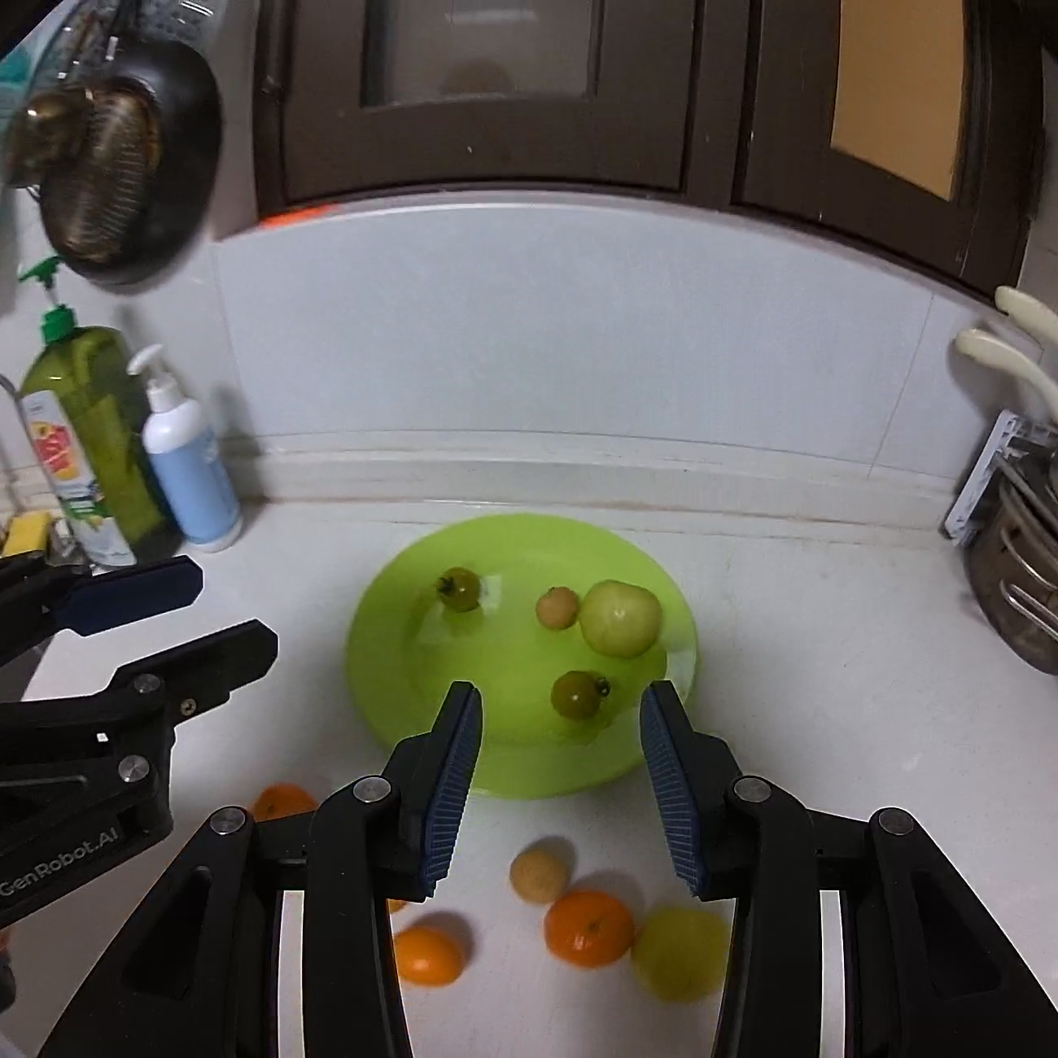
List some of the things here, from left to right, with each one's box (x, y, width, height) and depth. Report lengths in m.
- green plate: [346, 514, 351, 284]; 0.305 m
- small brown longan: [509, 848, 61, 56]; 0.199 m
- small brown longan: [536, 587, 43, 44]; 0.319 m

